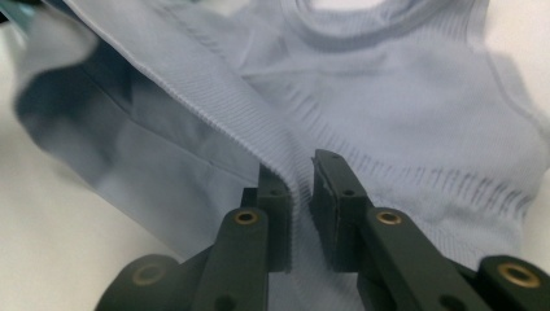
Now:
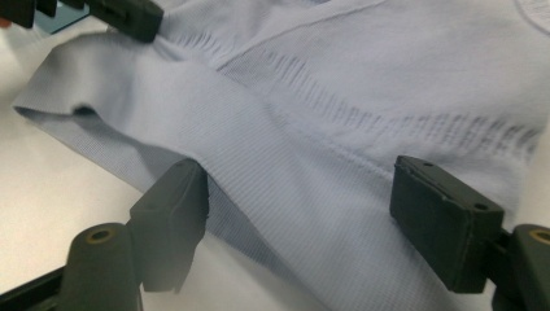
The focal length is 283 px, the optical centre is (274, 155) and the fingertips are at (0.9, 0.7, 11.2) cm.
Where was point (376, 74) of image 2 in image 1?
[383, 129]
